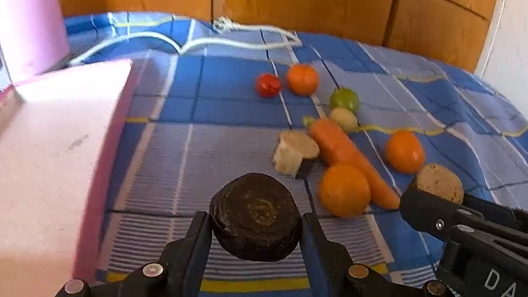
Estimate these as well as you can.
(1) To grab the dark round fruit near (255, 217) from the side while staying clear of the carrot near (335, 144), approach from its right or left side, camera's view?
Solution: left
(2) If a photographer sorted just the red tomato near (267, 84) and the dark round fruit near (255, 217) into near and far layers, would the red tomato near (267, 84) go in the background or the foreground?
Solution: the background
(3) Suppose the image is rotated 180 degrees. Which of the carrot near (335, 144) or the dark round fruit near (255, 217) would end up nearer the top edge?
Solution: the dark round fruit
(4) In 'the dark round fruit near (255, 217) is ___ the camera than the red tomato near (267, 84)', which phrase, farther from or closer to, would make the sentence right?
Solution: closer to
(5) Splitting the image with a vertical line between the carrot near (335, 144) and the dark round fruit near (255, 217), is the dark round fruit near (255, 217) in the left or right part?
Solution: left
